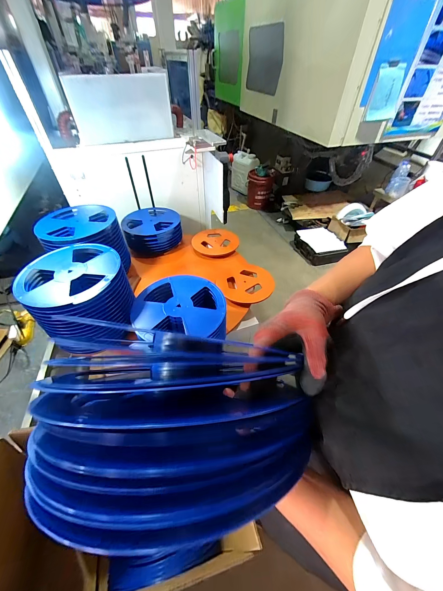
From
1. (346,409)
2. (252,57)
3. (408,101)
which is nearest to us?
(346,409)

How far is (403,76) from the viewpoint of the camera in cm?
152.9

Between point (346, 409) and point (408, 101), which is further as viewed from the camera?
point (408, 101)

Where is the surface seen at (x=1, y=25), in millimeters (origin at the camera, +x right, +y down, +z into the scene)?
(-1465, -1798, 1587)

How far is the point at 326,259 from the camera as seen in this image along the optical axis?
2.074m

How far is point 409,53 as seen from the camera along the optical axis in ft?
4.801

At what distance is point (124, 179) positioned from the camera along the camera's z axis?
138.3cm

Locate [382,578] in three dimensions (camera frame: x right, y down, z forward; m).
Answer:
(0.141, 0.248, 0.208)

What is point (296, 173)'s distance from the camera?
8.337ft

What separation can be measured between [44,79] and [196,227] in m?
1.118

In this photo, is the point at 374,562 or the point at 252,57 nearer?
the point at 374,562

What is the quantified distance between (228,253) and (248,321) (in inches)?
16.41

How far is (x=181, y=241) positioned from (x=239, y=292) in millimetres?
563

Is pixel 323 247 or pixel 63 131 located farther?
pixel 323 247

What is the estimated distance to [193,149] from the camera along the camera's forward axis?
48.49 inches

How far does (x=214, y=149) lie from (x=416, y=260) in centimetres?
124.5

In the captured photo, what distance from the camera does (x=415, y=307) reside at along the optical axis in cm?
20.1

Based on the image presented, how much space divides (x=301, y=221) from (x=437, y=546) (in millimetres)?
2547

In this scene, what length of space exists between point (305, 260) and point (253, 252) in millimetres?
477

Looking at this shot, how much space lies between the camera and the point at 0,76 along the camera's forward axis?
1.186m

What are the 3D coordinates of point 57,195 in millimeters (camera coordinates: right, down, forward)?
(-1395, -856, 2030)

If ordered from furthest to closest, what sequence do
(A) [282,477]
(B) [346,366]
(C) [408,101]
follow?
1. (C) [408,101]
2. (B) [346,366]
3. (A) [282,477]

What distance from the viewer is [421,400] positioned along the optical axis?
18.2 cm
